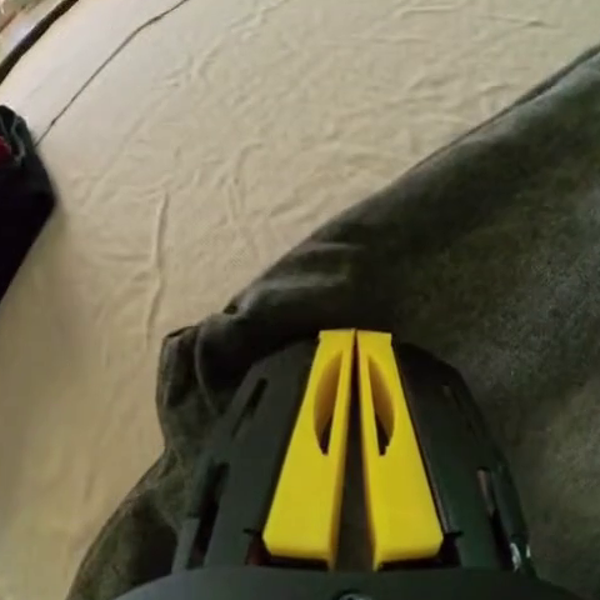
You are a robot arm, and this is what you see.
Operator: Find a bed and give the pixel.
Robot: (289, 64)
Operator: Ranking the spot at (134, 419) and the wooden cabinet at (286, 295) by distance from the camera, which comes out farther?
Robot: can't see any wooden cabinet
